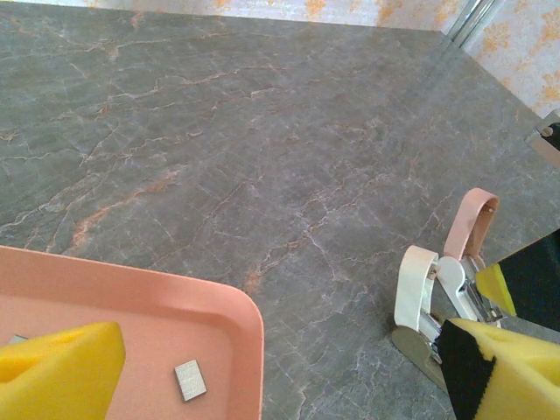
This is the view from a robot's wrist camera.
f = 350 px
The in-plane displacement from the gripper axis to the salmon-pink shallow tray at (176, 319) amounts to 6.0 cm left and 7.1 cm down.
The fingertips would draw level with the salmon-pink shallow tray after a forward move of 8.1 cm.
